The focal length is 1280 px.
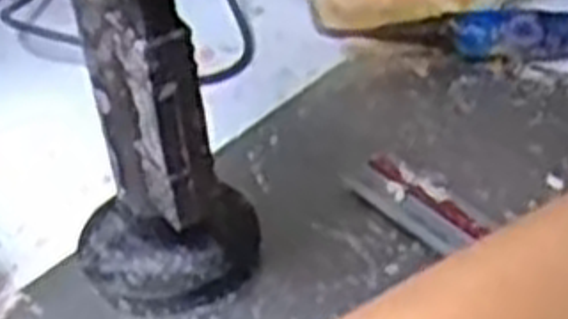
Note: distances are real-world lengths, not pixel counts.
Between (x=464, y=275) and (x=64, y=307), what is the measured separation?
198 millimetres

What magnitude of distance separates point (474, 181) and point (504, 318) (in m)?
0.213

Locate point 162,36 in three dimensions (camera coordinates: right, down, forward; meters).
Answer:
(-0.033, -0.034, 0.348)

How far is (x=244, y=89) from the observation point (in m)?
0.505

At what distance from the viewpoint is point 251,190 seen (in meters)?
0.451

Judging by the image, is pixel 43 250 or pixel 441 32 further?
pixel 441 32

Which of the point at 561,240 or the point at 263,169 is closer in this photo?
the point at 561,240

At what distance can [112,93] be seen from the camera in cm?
37.9

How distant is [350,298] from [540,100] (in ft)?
0.416

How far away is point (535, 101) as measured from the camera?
1.585 ft

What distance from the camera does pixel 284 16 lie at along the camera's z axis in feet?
1.796

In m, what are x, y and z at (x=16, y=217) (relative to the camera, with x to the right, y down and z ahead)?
(-0.096, 0.021, 0.454)

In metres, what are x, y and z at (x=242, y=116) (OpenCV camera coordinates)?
(-0.016, -0.017, 0.493)

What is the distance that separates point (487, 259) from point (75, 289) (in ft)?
0.658

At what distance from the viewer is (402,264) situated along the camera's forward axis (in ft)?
1.356

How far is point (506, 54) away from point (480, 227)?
0.104 meters

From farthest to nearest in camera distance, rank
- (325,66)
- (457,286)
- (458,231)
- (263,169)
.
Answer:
(325,66)
(263,169)
(458,231)
(457,286)

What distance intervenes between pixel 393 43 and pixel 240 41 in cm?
6.6

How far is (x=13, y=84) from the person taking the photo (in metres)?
0.512

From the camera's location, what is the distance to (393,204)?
1.407 ft

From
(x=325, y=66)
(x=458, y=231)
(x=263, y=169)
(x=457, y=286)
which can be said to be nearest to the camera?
(x=457, y=286)

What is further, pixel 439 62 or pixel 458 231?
pixel 439 62

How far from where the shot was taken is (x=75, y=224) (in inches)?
17.19
